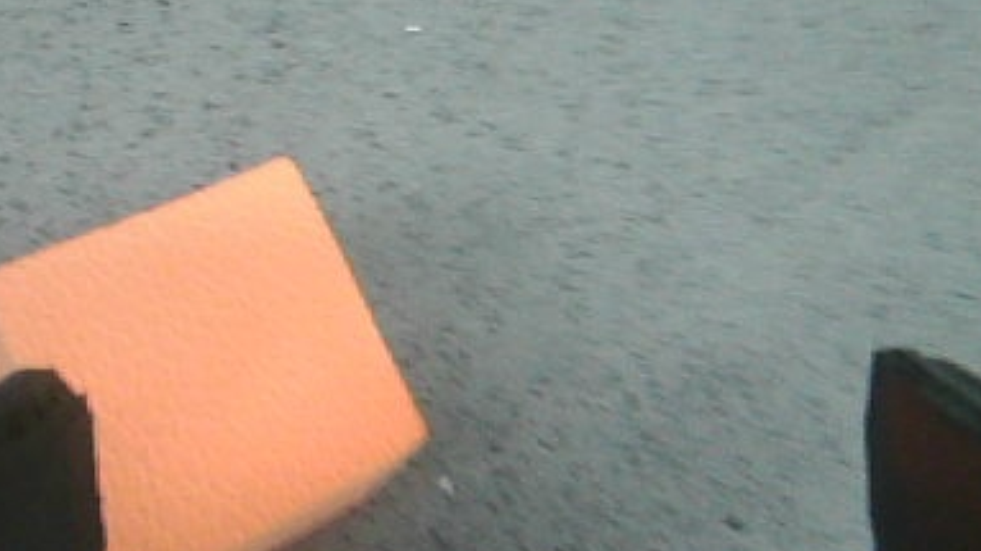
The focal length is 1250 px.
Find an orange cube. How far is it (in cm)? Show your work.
Position in the image: (216, 337)
Edge pixels: (125, 219), (270, 550)
Size in the image = √((270 - 125)² + (550 - 219)²) = 361 px
Physical size ≈ 6.1 cm
Depth = focal length × physical size / size in the image = 1250 × 6.1 / 361 = 21.1 cm
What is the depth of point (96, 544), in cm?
11.1
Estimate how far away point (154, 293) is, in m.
0.215
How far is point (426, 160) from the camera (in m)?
0.311
